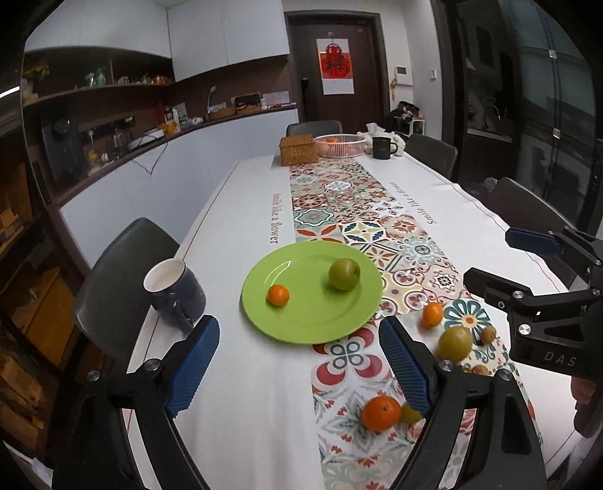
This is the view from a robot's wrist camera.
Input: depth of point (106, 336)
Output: 0.9 ft
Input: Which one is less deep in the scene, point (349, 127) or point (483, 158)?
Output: Point (483, 158)
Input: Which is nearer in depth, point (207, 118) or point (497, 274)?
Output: Point (497, 274)
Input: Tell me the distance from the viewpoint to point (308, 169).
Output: 2.9 ft
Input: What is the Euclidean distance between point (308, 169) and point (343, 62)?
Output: 6.2 ft
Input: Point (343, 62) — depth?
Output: 5.6 ft
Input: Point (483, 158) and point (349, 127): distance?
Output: 4.8 ft
